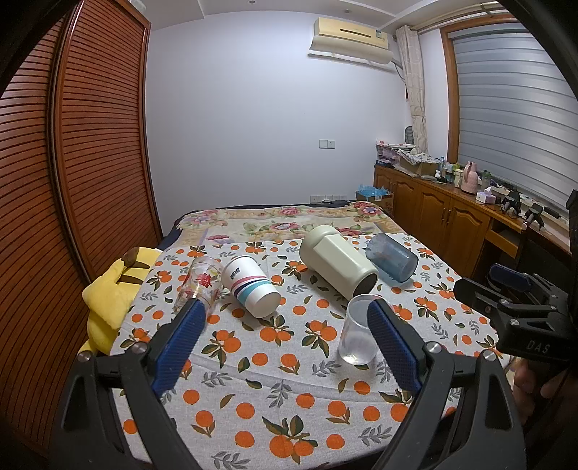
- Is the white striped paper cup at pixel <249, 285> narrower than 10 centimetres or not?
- Yes.
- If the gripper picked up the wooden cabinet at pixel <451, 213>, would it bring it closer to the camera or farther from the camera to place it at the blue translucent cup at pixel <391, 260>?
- Closer.
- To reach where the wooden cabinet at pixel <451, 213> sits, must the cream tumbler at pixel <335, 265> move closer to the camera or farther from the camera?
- Farther.
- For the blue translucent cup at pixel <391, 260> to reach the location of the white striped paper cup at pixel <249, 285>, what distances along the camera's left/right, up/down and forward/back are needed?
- Left 25.0 centimetres; down 2.5 centimetres; back 7.7 centimetres.
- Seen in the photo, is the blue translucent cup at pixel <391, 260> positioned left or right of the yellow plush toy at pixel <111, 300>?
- Right.
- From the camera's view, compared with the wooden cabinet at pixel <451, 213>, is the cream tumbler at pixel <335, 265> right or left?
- Left.
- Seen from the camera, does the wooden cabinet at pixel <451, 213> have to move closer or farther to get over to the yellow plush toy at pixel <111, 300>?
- Closer.
